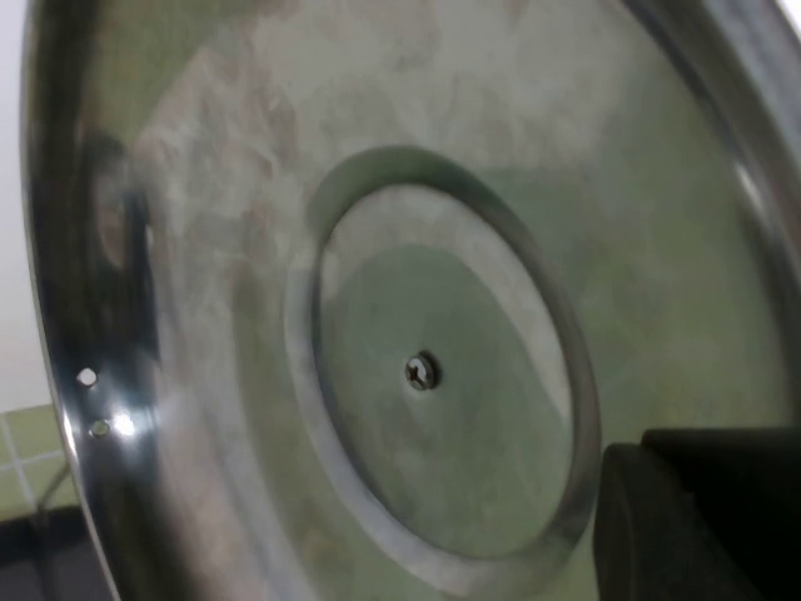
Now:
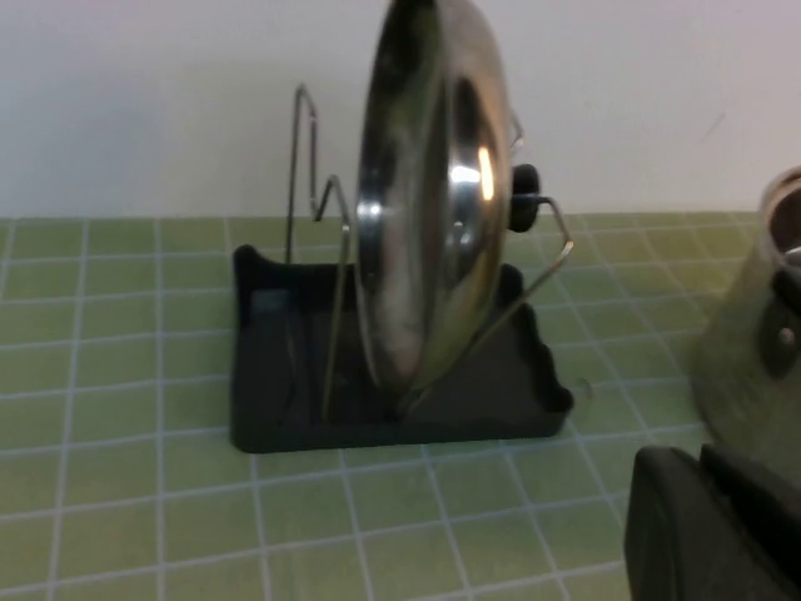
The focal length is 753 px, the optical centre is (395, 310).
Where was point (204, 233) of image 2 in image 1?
out of view
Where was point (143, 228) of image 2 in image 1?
out of view
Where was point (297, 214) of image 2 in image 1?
out of view
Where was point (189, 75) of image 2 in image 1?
out of view
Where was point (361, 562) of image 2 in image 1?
out of view
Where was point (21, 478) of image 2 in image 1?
out of view
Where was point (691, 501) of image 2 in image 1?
on the gripper
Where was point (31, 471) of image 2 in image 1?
out of view
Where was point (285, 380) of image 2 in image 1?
out of view
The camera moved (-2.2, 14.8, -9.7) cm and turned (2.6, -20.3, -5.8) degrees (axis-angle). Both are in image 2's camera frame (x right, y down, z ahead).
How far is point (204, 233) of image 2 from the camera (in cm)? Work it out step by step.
Same point in image 1: out of view, so can't triangulate
Estimated depth ≈ 61.4 cm
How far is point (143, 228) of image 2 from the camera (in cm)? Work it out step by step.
Same point in image 1: out of view, so can't triangulate
Estimated depth ≈ 61.1 cm
